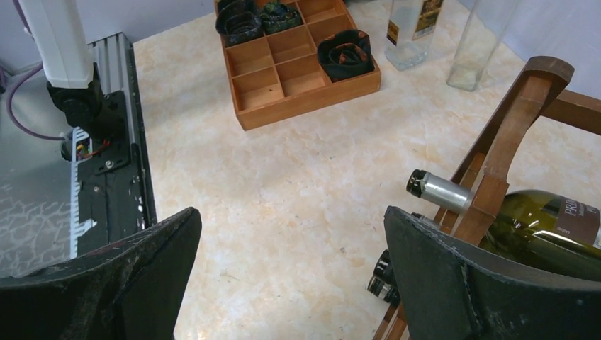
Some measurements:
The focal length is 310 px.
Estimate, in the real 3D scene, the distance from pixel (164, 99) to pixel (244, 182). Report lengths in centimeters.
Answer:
roughly 28.3 centimeters
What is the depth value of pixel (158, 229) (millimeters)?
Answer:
roughly 109 millimeters
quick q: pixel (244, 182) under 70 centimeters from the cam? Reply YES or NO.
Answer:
YES
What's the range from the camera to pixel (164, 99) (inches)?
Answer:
roughly 25.1 inches
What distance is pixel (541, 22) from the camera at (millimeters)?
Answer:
roughly 511 millimeters
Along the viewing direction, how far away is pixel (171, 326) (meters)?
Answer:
roughly 0.116 meters
